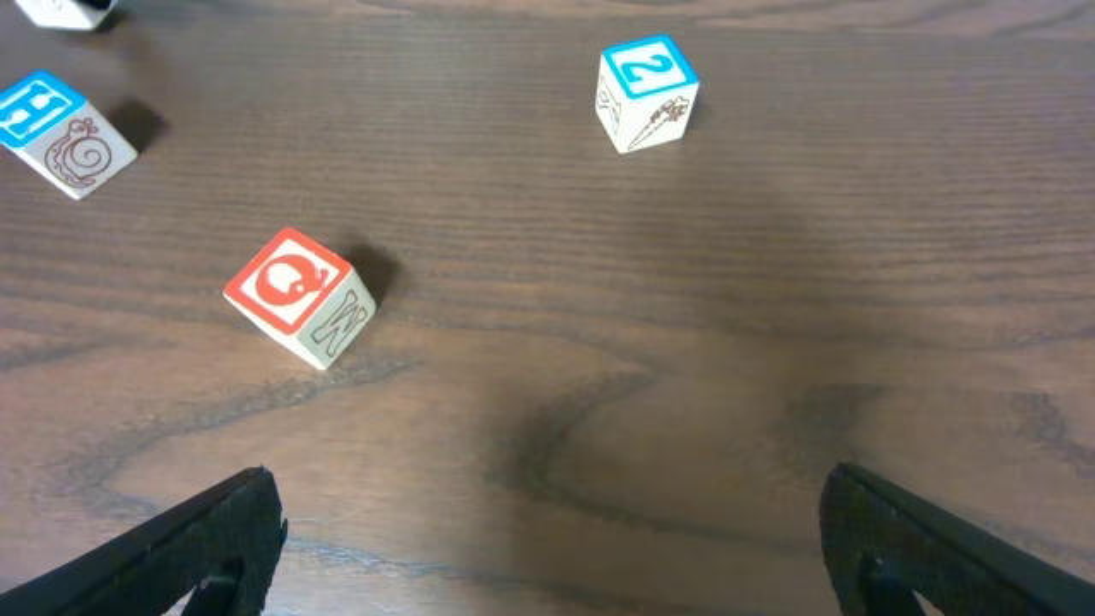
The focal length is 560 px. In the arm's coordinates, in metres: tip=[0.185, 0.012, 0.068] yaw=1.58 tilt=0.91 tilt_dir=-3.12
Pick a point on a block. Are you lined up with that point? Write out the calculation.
Block: pixel (647, 82)
Spot straight below the gripper: (544, 547)
Error right in the image ≈ 0.037 m
Error up in the image ≈ 0.158 m
Image right, in the arm's axes = (cos(yaw), sin(yaw)) = (cos(1.58), sin(1.58)) = (-0.009, 1.000)
Image up, in the arm's axes = (-sin(yaw), cos(yaw)) = (-1.000, -0.009)
Move = error right * image right + error up * image up = 0.037 * (-0.009, 1.000) + 0.158 * (-1.000, -0.009) = (-0.158, 0.036) m
New position = tip + move = (0.185, 0.012) + (-0.158, 0.036) = (0.027, 0.048) m
Distance to move = sqrt((-0.158)^2 + 0.036^2) = 0.162 m
Lined up (within 0.02 m)? 0.162 >= 0.02, so no
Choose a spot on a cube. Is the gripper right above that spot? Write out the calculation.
Cube: pixel (59, 134)
Spot straight below the gripper: (544, 547)
Error right in the image ≈ -0.181 m
Error up in the image ≈ 0.136 m
Image right, in the arm's axes = (cos(yaw), sin(yaw)) = (cos(1.58), sin(1.58)) = (-0.009, 1.000)
Image up, in the arm's axes = (-sin(yaw), cos(yaw)) = (-1.000, -0.009)
Move = error right * image right + error up * image up = -0.181 * (-0.009, 1.000) + 0.136 * (-1.000, -0.009) = (-0.134, -0.182) m
New position = tip + move = (0.185, 0.012) + (-0.134, -0.182) = (0.051, -0.170) m
Distance to move = sqrt((-0.134)^2 + (-0.182)^2) = 0.226 m
Lined up (within 0.02 m)? 0.226 >= 0.02, so no
